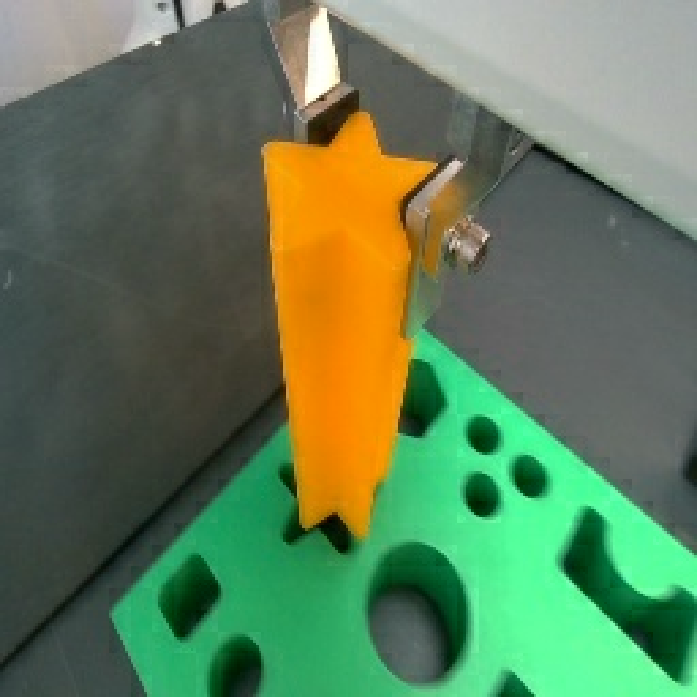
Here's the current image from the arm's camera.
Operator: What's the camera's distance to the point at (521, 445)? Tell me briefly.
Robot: The range from the camera to the point at (521, 445) is 26.0 centimeters.
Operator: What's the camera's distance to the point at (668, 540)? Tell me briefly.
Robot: The range from the camera to the point at (668, 540) is 22.9 centimeters.
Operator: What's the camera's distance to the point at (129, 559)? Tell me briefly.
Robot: The range from the camera to the point at (129, 559) is 27.9 centimeters.
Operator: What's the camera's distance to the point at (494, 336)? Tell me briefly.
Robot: The range from the camera to the point at (494, 336) is 37.3 centimeters.
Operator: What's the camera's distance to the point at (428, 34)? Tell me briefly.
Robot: The range from the camera to the point at (428, 34) is 7.8 centimeters.
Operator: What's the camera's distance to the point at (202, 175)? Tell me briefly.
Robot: The range from the camera to the point at (202, 175) is 30.2 centimeters.
